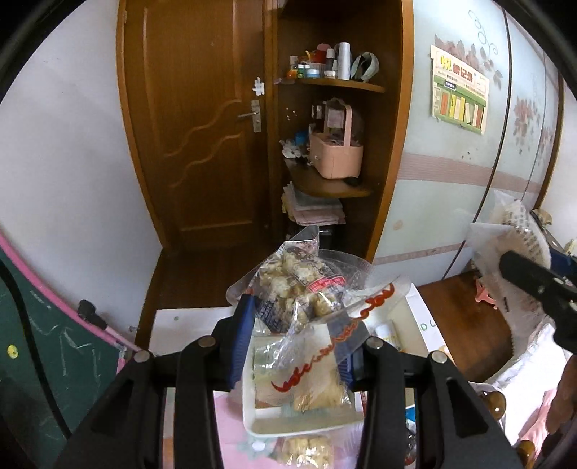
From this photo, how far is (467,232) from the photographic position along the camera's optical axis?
1037 millimetres

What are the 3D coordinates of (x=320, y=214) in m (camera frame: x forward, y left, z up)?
(1.113, -0.172, 0.152)

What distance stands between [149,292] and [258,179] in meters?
1.001

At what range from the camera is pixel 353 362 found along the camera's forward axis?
69mm

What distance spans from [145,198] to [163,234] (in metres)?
0.320

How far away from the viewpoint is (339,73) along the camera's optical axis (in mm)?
634

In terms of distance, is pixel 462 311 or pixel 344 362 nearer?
pixel 344 362

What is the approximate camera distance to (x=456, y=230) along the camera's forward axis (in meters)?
1.001

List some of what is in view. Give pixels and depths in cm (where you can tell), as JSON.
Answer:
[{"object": "wooden door", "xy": [202, 144], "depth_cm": 112.3}, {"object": "white divided bin", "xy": [249, 407], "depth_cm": 25.7}, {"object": "green chalkboard", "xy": [36, 342]}, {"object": "pink basket", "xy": [335, 155], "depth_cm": 80.8}]

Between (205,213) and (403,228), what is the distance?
1203 mm

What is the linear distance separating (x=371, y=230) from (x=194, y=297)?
3.511ft

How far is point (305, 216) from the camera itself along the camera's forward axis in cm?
109.5

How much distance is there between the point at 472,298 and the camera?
1198 mm

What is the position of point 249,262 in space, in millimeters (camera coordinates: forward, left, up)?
(1495, 256, -123)

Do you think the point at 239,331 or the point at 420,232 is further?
the point at 420,232

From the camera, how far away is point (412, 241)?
0.986m

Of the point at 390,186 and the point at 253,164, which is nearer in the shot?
the point at 390,186

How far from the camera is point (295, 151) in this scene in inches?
42.12
